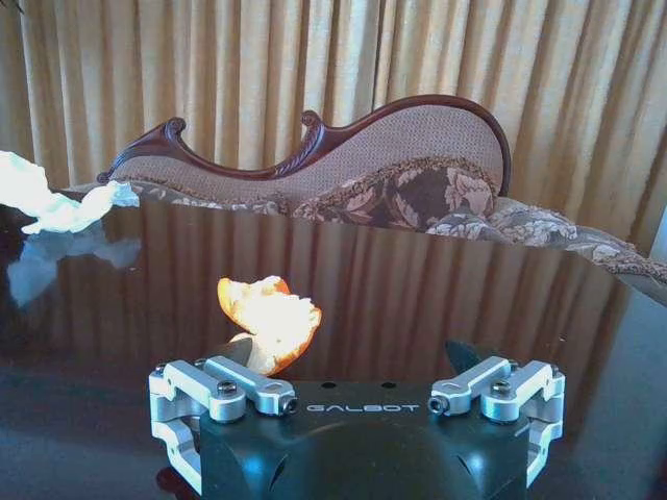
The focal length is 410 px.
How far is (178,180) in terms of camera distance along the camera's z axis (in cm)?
167.3

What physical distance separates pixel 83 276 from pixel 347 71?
1.984m

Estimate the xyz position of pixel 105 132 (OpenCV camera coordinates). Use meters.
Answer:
(-1.275, -0.681, 2.297)

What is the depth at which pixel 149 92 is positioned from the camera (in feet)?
7.223

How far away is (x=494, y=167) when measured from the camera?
1590 mm

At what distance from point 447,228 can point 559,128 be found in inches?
57.50

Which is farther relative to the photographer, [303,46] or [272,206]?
[303,46]

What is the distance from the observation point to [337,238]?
44.3cm

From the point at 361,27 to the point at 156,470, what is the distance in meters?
2.181

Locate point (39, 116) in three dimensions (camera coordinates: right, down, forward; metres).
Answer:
(-1.629, -0.763, 2.255)

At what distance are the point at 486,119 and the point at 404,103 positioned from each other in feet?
1.055

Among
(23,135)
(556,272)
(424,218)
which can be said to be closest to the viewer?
(556,272)

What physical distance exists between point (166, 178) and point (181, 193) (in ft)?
0.535

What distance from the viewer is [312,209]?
1.442 m

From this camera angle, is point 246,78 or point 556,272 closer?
point 556,272

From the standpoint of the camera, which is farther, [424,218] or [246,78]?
[246,78]

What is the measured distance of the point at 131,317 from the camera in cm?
25.2

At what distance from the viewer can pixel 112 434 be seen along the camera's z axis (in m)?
0.167

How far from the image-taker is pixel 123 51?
2.148 m

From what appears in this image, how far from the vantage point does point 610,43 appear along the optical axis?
6.341 ft

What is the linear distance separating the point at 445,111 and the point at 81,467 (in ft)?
5.380

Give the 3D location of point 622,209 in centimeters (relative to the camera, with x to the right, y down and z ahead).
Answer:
(156.5, -22.7, 216.2)

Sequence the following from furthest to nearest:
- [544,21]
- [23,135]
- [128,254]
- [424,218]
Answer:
1. [23,135]
2. [544,21]
3. [424,218]
4. [128,254]
